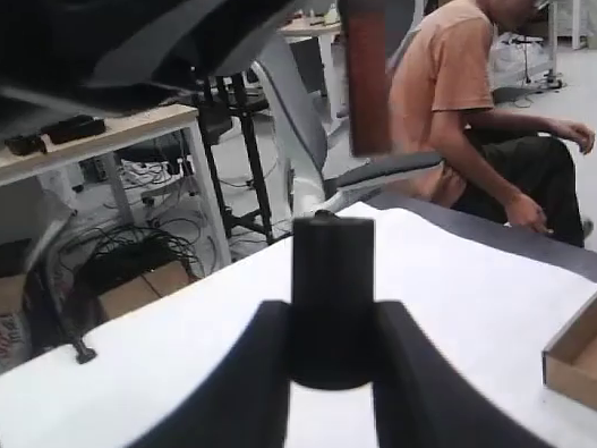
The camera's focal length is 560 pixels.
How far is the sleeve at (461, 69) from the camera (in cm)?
148.5
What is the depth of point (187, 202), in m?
3.07
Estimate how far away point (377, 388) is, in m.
0.11
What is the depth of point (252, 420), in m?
0.07
